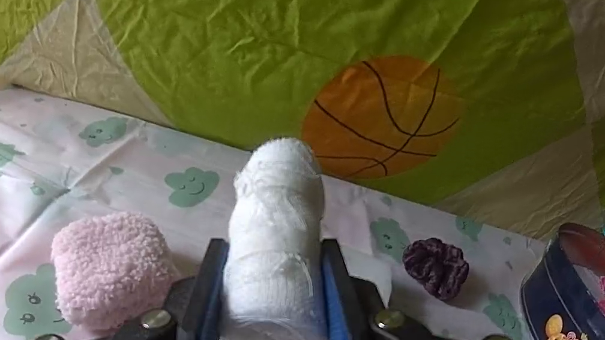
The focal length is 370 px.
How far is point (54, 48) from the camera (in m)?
0.344
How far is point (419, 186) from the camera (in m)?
0.390
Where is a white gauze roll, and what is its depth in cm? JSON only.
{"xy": [271, 274], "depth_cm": 9.6}
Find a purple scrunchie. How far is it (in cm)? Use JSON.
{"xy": [438, 263], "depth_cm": 26.6}
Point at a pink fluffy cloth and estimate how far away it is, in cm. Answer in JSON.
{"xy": [114, 263], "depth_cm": 17.3}
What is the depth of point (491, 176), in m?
0.375
